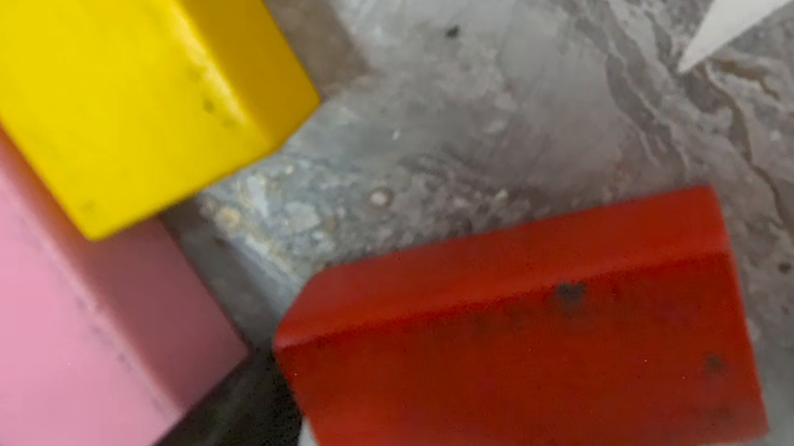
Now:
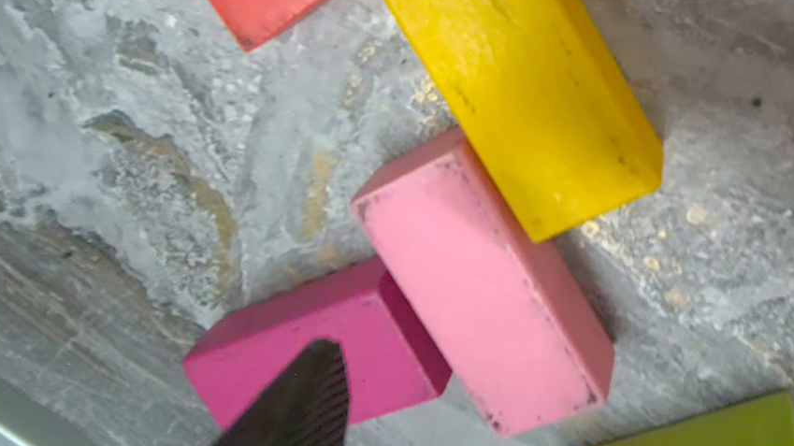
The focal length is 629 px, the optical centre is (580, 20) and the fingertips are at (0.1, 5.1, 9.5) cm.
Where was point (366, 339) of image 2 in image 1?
out of view
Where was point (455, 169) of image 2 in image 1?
out of view
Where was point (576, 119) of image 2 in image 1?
[131, 36]
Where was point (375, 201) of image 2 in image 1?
out of view
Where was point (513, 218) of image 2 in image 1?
[51, 200]
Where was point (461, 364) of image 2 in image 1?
[0, 430]
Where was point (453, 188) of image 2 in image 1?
out of view
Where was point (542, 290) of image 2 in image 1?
[112, 313]
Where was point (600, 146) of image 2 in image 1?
[173, 82]
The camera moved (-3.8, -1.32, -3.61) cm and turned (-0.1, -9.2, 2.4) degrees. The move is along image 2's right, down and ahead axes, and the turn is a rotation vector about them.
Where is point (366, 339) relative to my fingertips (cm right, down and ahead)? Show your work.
Match in image 1: out of view, so can't triangulate
Depth by eye ≈ 13.6 cm
Right of the camera ≈ -4.6 cm
Down from the camera ≈ 6.5 cm
From the fingertips = (right, down, depth) − fingertips = (-4.6, 6.5, 13.6) − (0.1, 5.1, 9.5) = (-4.7, 1.4, 4.1) cm
If I closed now, would that point be between the fingertips? no
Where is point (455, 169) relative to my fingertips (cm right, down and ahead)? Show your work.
Match in image 1: out of view, so can't triangulate
Depth by eye ≈ 12.1 cm
Right of the camera ≈ -2.4 cm
Down from the camera ≈ 2.7 cm
From the fingertips = (right, down, depth) − fingertips = (-2.4, 2.7, 12.1) − (0.1, 5.1, 9.5) = (-2.5, -2.4, 2.6) cm
If I closed now, would that point be between the fingertips? no
